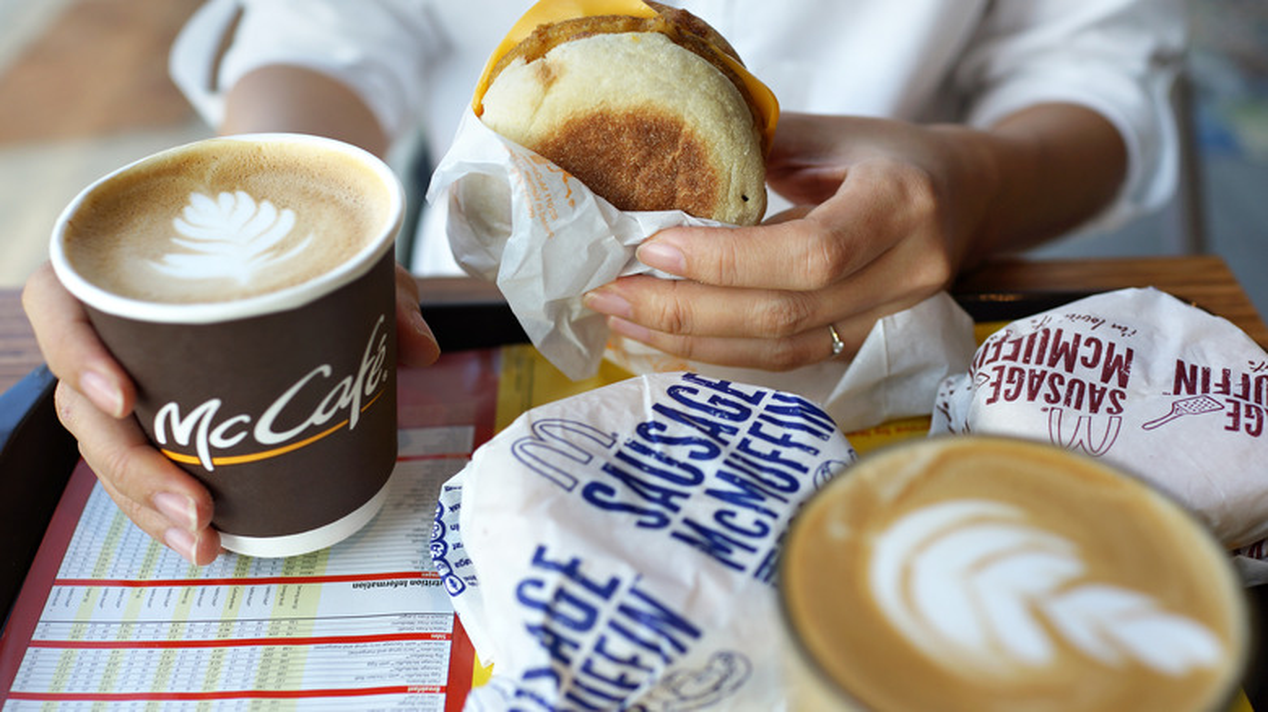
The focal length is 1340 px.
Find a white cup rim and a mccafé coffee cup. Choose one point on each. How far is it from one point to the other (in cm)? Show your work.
White cup rim: pixel (244, 303), depth ≈ 30.8 cm
Mccafé coffee cup: pixel (252, 324), depth ≈ 31.2 cm
Difference across the image ≈ 0.5 cm
Depth difference = 31.2 − 30.8 = 0.4 cm
Straight-line distance = √(difference across the image² + depth difference²) = √(0.5² + 0.4²) = 0.6 cm
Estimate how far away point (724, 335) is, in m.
0.41
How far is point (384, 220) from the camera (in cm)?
33.8
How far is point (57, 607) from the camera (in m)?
0.37
